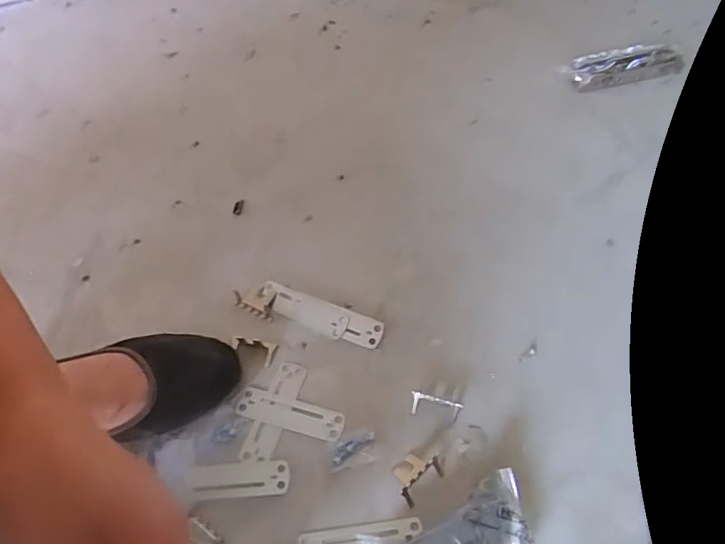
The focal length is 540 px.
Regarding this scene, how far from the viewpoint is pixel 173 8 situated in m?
0.890

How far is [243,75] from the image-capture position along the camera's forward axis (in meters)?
0.782

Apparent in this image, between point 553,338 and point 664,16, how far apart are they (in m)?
0.628

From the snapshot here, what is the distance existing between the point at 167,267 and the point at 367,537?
1.105ft

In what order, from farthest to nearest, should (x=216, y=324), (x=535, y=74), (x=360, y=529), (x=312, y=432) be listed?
(x=535, y=74) → (x=216, y=324) → (x=312, y=432) → (x=360, y=529)

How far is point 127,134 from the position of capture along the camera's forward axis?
70.6 cm

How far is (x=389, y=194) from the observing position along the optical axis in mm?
636

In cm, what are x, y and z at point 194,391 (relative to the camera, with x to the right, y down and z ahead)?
(-13.9, 9.9, 45.0)

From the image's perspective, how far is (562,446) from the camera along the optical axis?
1.492ft

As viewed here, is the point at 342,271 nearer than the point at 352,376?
No

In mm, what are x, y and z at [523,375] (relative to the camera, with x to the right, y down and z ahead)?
(146, 94, 494)

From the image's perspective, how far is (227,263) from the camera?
0.578 m

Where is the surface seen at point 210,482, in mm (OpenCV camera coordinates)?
(-121, 168, 434)

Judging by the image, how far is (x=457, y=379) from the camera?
0.492 meters

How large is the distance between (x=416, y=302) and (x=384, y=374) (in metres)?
0.084

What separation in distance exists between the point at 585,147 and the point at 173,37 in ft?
2.063

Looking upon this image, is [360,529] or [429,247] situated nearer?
[360,529]

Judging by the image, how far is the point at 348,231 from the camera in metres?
0.599

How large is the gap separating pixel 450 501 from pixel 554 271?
259 mm

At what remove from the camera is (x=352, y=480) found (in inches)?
17.24

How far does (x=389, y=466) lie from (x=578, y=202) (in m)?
0.367

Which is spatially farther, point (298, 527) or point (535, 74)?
point (535, 74)

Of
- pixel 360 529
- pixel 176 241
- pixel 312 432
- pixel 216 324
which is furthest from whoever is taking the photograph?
pixel 176 241
